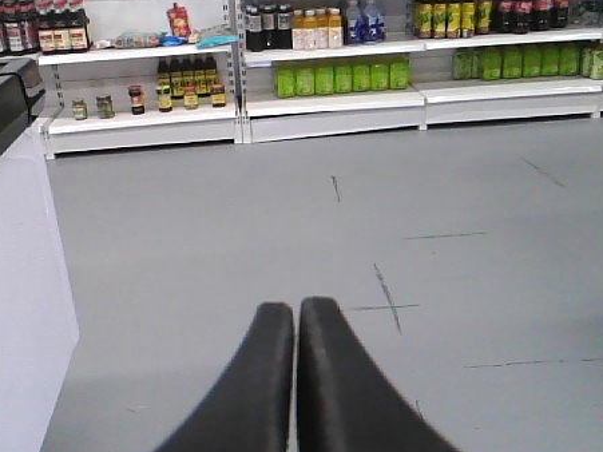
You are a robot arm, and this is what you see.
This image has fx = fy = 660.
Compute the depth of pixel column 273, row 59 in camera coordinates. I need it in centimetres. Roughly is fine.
About 318cm
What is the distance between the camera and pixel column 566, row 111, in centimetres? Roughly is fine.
About 338cm
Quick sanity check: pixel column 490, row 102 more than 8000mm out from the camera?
No
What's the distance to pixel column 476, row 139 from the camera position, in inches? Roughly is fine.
About 125in
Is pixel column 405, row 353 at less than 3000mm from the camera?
Yes
